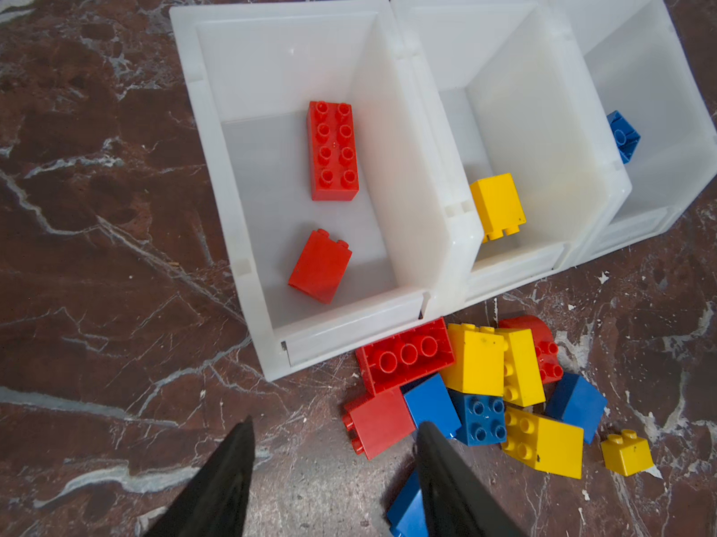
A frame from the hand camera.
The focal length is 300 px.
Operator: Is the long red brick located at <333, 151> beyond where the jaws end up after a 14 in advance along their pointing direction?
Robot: No.
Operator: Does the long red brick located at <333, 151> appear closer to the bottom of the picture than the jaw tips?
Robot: No.
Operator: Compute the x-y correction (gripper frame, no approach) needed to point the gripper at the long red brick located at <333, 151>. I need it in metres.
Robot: Right 0.001 m, up 0.059 m.
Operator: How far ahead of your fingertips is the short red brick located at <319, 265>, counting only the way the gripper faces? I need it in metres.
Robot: Approximately 0.123 m.
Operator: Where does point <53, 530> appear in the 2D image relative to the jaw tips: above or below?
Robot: Below.
